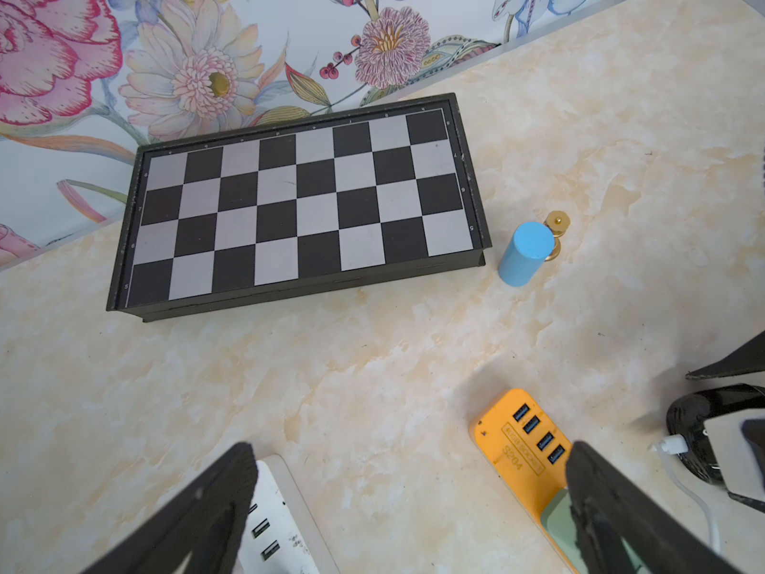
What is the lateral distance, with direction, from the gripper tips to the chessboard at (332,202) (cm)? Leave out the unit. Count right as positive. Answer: -7.0
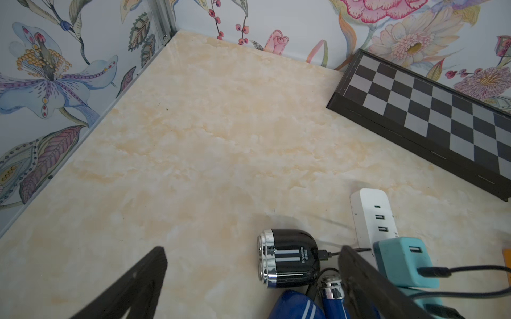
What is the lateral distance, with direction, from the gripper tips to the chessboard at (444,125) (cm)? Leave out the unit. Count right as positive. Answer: +32.5
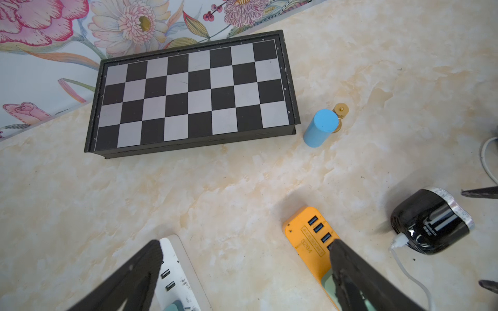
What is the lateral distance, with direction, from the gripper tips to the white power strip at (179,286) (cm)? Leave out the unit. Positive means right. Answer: -8.1
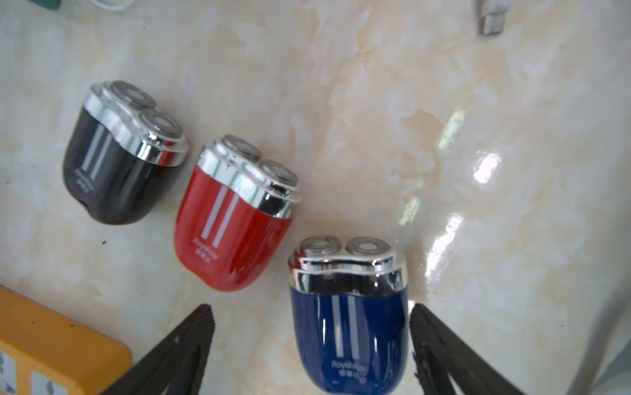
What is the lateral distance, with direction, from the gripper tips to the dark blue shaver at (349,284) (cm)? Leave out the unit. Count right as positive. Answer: +1.6
